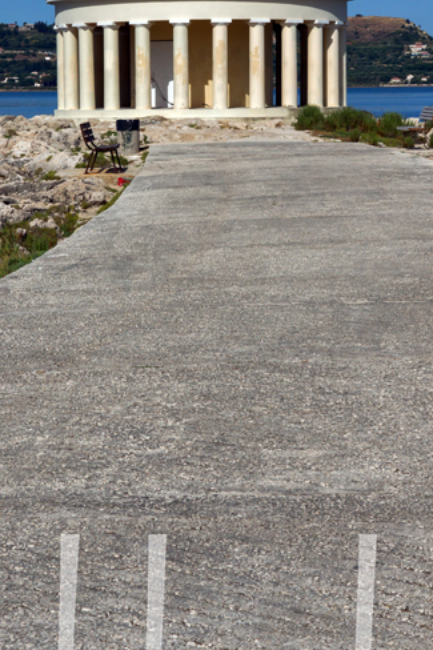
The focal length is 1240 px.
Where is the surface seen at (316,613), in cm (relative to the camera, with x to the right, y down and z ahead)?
(30, 86, 373)

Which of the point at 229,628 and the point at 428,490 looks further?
the point at 428,490

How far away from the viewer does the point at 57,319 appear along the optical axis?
8477 millimetres

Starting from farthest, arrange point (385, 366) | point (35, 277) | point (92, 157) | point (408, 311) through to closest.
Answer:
point (92, 157), point (35, 277), point (408, 311), point (385, 366)

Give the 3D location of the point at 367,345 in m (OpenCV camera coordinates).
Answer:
(0.89, 0.12, 7.39)

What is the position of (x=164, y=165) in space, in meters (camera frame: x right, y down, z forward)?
(-0.89, -2.74, 21.32)

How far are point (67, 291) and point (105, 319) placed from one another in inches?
52.9

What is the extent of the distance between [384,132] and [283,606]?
968 inches

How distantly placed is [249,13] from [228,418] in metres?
29.3

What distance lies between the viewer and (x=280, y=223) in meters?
13.3

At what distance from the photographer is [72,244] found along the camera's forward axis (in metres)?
12.3

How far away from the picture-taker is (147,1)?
1319 inches

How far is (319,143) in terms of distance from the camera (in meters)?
25.4

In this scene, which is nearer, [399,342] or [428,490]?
[428,490]

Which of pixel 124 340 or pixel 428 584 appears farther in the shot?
pixel 124 340

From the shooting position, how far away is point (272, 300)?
351 inches

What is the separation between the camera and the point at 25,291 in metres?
9.72

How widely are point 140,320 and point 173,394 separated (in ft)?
6.77

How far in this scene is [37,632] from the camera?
3.60 m

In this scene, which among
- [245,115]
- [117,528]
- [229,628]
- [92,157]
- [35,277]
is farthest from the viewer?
[245,115]

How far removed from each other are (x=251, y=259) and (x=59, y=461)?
19.1 feet

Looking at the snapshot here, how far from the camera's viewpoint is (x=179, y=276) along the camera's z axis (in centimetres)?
1008

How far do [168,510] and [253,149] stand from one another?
19.7 m
